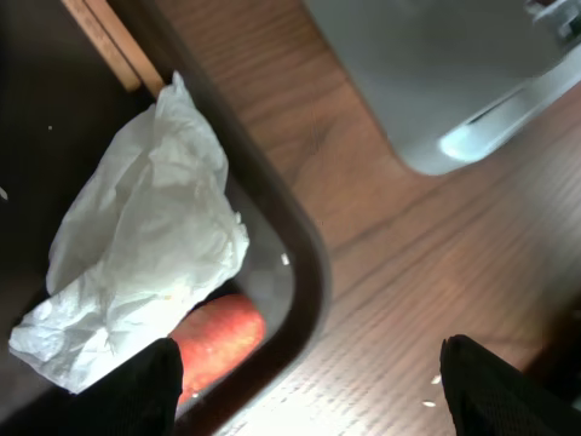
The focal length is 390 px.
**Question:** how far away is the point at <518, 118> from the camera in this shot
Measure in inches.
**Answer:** About 8.1 in.

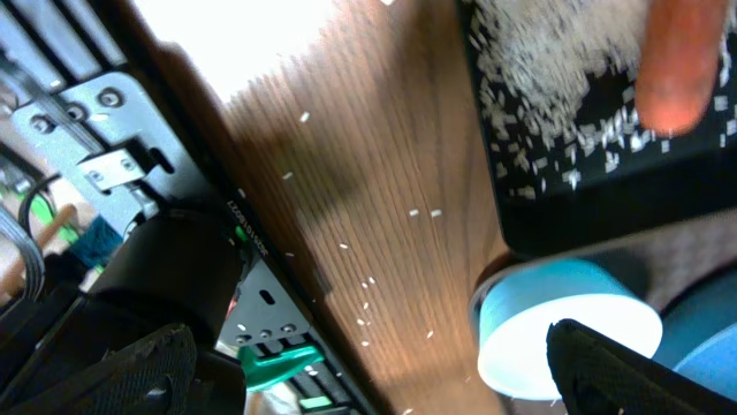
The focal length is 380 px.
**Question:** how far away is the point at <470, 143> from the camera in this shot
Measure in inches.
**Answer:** About 8.4 in.

